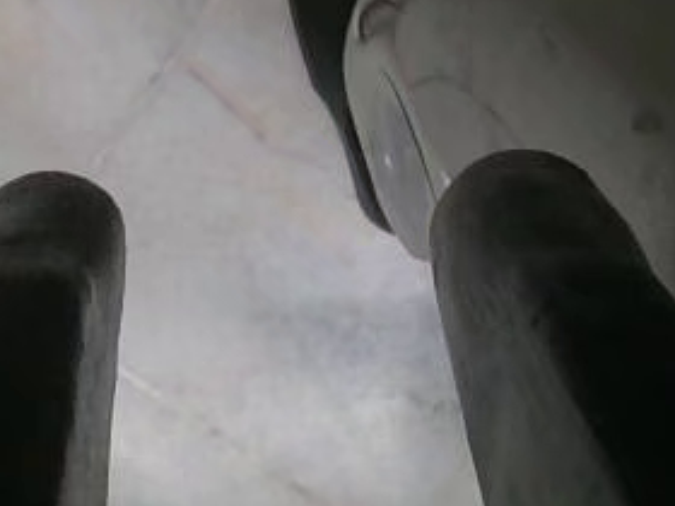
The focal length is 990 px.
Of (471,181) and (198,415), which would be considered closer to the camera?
(471,181)

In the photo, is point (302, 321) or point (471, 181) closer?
point (471, 181)

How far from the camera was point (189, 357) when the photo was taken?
618 mm

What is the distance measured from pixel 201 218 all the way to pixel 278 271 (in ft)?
0.189

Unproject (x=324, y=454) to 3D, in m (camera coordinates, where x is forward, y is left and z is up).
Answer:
(0.643, 0.010, -0.128)

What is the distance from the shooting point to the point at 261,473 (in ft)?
2.113

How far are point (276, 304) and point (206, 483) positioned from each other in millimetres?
129

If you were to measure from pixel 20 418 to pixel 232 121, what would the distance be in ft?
1.714

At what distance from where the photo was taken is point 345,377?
2.067 feet

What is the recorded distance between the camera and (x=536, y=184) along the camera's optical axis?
96 millimetres

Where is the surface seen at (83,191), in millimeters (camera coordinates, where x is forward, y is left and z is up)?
(96, 25, 6)

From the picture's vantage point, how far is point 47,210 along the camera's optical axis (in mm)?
88

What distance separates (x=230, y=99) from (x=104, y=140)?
7.9 cm

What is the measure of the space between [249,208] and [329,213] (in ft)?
0.158

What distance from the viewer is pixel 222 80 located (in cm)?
57.0

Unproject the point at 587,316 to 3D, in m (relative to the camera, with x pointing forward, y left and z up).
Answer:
(0.076, -0.018, -0.005)

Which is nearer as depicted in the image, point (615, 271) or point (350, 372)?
point (615, 271)

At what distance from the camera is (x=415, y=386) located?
636 mm

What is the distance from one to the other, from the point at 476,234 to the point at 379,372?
54.2cm

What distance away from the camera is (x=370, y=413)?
25.12 inches

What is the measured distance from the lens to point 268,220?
1.959ft
